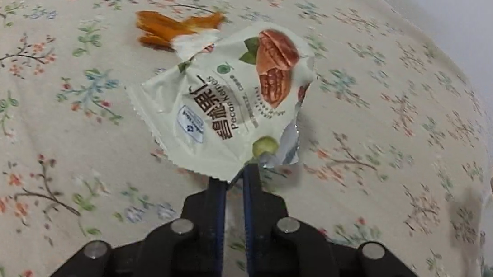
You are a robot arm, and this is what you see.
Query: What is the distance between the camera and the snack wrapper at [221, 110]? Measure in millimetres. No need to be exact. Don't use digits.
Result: one hundred thirty-nine millimetres
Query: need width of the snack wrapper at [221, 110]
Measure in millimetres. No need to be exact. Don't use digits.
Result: ninety-one millimetres
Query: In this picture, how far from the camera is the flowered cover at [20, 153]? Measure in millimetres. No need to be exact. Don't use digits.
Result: one hundred thirty-seven millimetres
